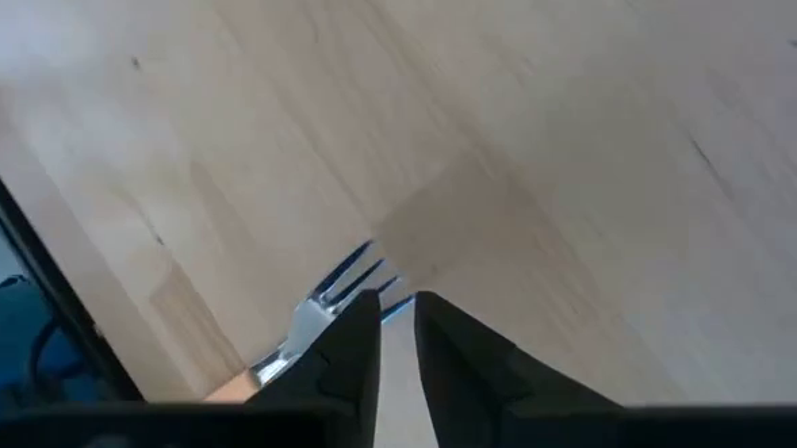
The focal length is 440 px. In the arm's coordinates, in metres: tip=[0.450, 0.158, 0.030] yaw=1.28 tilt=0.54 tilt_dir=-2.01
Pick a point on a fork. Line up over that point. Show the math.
Fork: pixel (366, 272)
Where the gripper would land: (449, 270)
Error right in the image ~ -0.029 m
Error up in the image ~ -0.005 m
Image right, in the arm's axes = (cos(yaw), sin(yaw)) = (cos(1.28), sin(1.28)) = (0.287, 0.958)
Image up, in the arm's axes = (-sin(yaw), cos(yaw)) = (-0.958, 0.287)
Move = error right * image right + error up * image up = -0.029 * (0.287, 0.958) + (-0.005) * (-0.958, 0.287) = (-0.004, -0.029) m
Target = tip + move = (0.450, 0.158) + (-0.004, -0.029) = (0.446, 0.129) m
Distance to move = sqrt((-0.004)**2 + (-0.029)**2) = 0.029 m
Lined up to begin with (within 0.02 m)? 0.029 >= 0.02, so no
